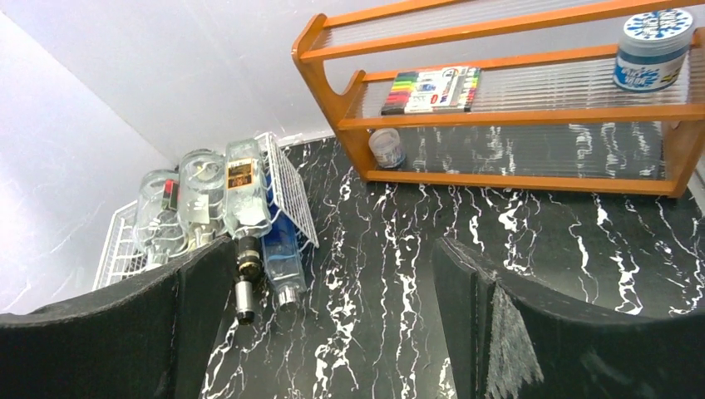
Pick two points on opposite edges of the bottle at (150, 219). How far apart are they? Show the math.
Physical size: about 7.7 cm
Endpoints: (133, 222), (176, 216)
Size in pixels = sqrt((176 - 133)^2 + (222 - 216)^2) = 43 px
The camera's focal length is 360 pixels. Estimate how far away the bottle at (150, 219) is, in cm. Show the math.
Depth = focal length * physical size / size in pixels = 360 * 7.7 / 43 = 64.5 cm
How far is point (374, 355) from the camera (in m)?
0.52
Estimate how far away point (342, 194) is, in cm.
74.0
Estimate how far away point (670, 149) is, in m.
0.50
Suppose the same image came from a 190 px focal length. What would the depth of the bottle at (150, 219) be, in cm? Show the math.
Depth = focal length * physical size / size in pixels = 190 * 7.7 / 43 = 34.0 cm
